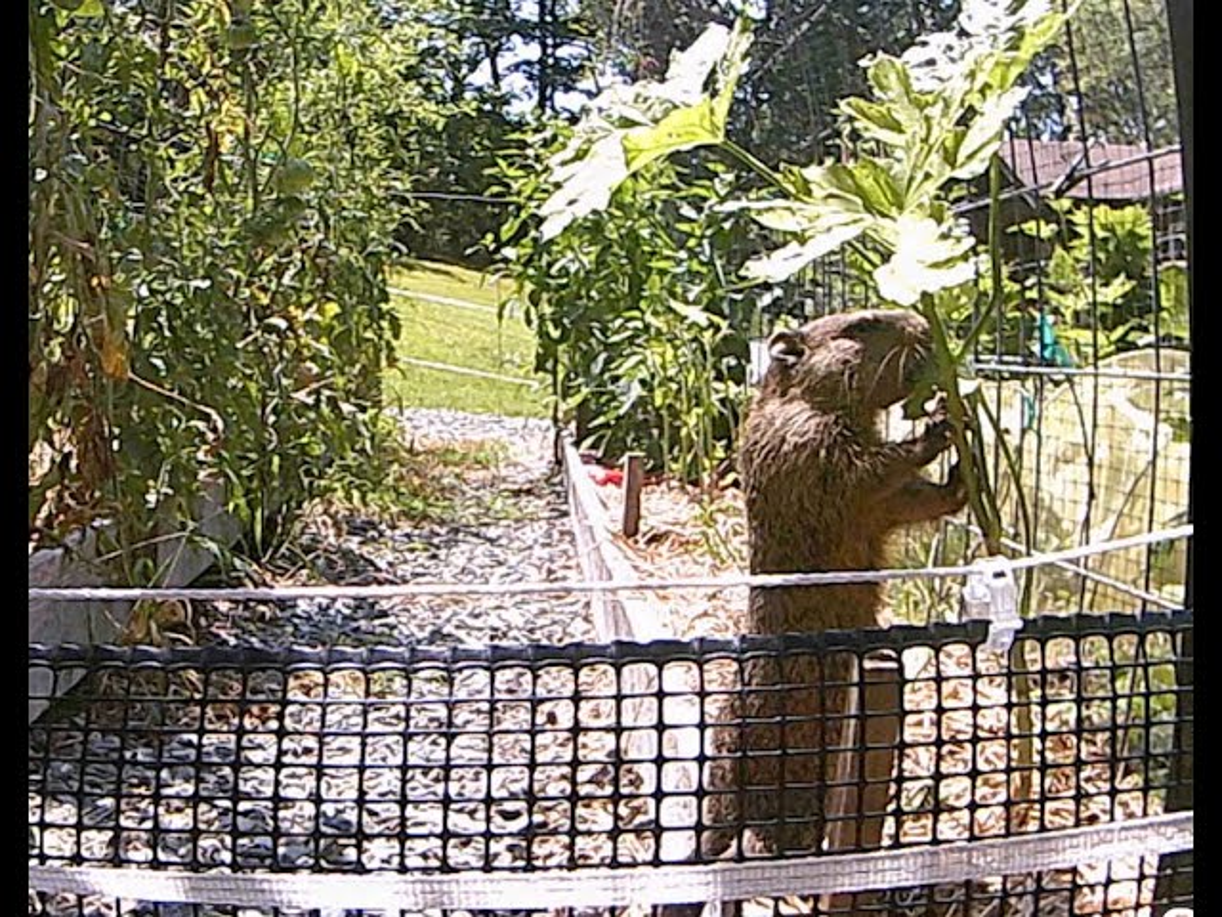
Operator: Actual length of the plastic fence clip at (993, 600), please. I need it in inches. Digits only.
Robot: 2.4
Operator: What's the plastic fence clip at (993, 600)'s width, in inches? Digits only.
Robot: 1.3
